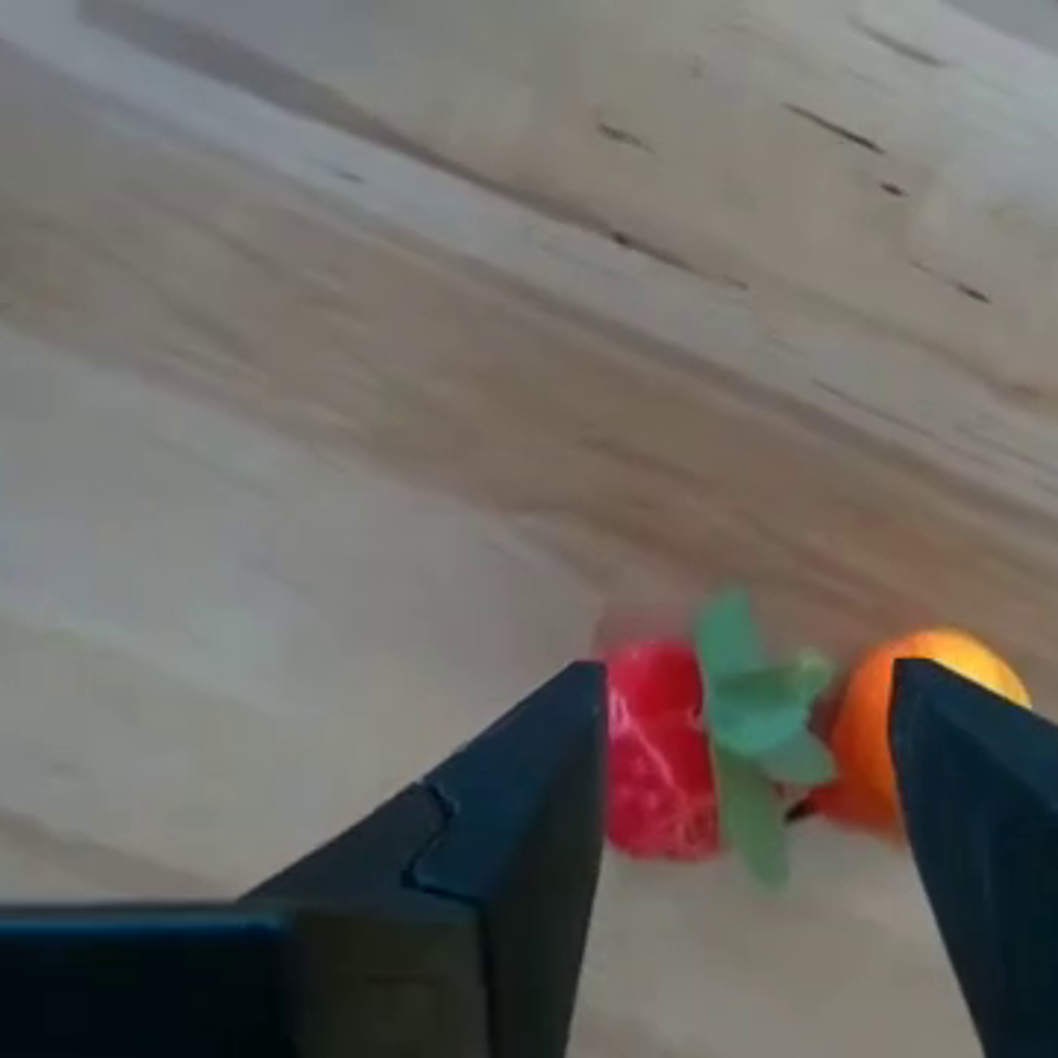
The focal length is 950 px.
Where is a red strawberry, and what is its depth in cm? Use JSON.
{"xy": [656, 747], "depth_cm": 13.2}
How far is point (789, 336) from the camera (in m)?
0.139
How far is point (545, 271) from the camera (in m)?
0.136
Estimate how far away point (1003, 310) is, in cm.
13.8
